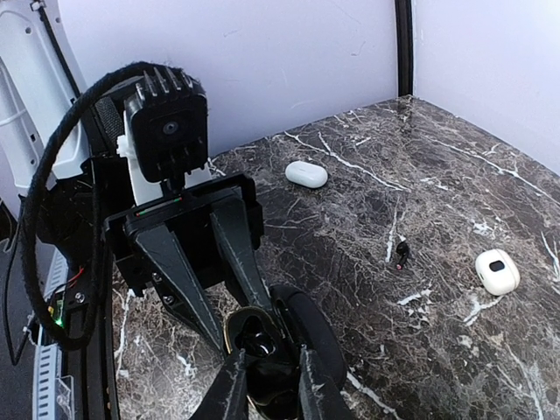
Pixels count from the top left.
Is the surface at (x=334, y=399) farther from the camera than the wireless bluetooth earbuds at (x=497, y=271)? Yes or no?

no

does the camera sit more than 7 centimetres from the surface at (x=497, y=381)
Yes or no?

yes

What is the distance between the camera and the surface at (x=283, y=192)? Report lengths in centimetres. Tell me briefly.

From where the picture was taken, the surface at (x=283, y=192) is about 43.8 centimetres away.

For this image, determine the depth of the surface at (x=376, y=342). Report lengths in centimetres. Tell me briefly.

The camera sees the surface at (x=376, y=342) at a depth of 24.5 centimetres.

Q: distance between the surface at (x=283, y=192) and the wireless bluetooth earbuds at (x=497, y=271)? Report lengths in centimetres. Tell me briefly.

Going straight from the surface at (x=283, y=192) to the wireless bluetooth earbuds at (x=497, y=271) covers 30.2 centimetres.

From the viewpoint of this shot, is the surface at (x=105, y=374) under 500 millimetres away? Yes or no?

yes

